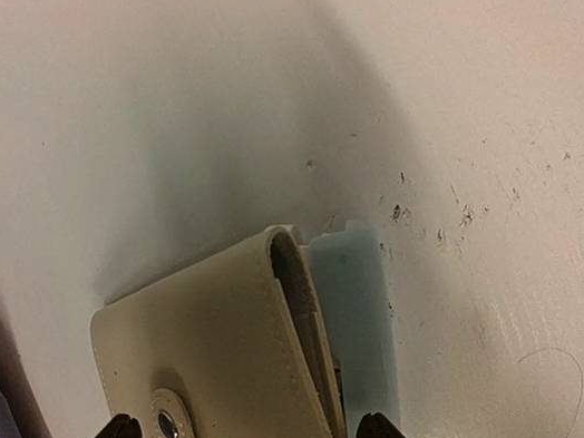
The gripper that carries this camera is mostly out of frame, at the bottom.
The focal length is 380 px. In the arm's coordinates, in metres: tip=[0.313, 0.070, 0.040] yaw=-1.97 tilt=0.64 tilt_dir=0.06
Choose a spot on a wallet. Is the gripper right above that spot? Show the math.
Wallet: pixel (213, 356)
Where the gripper would land: (264, 432)
Gap right in the picture ≈ -0.013 m
Gap up in the picture ≈ 0.021 m
Picture right, in the arm's axes = (cos(yaw), sin(yaw)) = (cos(-1.97), sin(-1.97)) = (-0.389, -0.921)
Picture up, in the arm's axes = (-sin(yaw), cos(yaw)) = (0.921, -0.389)
Move = gap right * picture right + gap up * picture up = -0.013 * (-0.389, -0.921) + 0.021 * (0.921, -0.389) = (0.024, 0.004) m
Target = tip + move = (0.313, 0.070) + (0.024, 0.004) = (0.337, 0.074) m
Distance to move = sqrt(0.024^2 + 0.004^2) = 0.024 m
Lined up (within 0.02 m)? 0.024 >= 0.02, so no
